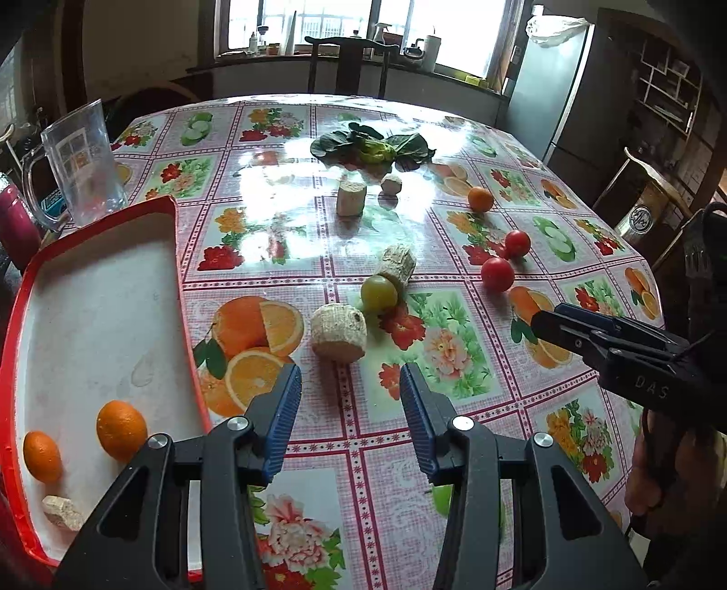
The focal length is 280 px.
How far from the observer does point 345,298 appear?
0.689ft

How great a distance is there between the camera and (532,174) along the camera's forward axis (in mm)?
411

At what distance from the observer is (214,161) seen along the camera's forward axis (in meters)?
0.317

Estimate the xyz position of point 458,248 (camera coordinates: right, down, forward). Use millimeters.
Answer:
(111, -51, 268)

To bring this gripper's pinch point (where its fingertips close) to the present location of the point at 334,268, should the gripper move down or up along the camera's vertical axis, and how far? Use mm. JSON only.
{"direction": "up", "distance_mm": 59}

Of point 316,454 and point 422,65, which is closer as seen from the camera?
point 316,454

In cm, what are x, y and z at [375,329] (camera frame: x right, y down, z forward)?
(1.8, 2.2, 19.6)

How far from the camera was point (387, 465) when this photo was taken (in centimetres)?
13.9

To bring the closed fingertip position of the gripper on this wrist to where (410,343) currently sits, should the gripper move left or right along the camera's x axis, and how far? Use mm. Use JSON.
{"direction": "right", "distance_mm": 43}

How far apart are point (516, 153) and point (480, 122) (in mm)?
1349

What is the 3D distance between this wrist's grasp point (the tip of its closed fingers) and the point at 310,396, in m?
0.045

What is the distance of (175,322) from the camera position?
17.4 cm

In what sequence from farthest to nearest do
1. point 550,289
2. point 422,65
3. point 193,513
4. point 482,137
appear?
1. point 422,65
2. point 482,137
3. point 550,289
4. point 193,513

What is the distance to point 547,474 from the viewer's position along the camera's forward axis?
0.048 meters

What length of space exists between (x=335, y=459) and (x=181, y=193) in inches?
12.80

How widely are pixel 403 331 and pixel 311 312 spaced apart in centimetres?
6.7

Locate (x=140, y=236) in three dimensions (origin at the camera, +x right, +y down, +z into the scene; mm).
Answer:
(-208, -61, 217)

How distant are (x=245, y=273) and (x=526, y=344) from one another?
24.3 cm

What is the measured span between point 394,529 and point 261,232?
0.253 m

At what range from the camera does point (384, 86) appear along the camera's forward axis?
3.767 feet

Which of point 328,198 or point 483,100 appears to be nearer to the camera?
point 328,198

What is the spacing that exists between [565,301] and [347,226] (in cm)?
25.5

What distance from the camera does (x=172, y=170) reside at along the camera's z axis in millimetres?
302

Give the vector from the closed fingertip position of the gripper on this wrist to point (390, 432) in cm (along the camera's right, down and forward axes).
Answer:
(2.5, 4.5, 2.1)

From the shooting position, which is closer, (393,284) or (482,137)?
(393,284)

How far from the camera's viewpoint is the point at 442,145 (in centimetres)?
40.7

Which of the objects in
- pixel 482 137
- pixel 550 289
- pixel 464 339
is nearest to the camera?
pixel 464 339
